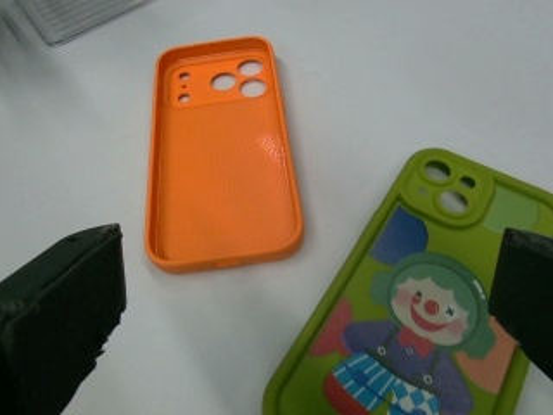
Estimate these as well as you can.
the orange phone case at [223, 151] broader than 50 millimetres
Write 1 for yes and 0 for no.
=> 1
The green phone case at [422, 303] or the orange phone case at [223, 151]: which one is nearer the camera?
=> The green phone case.
